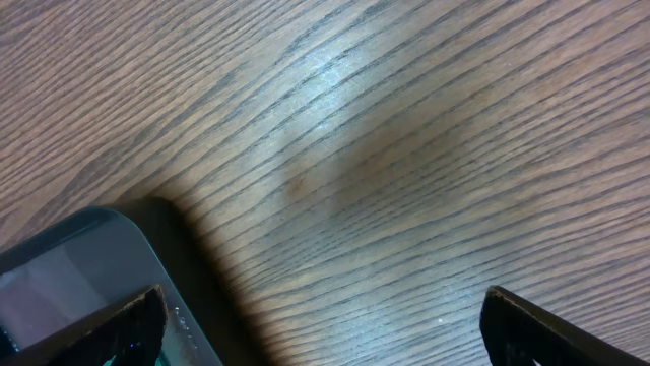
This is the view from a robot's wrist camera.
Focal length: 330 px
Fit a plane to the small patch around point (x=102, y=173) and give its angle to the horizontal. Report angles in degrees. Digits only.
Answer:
0
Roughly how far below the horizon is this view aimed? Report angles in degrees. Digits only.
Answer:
75
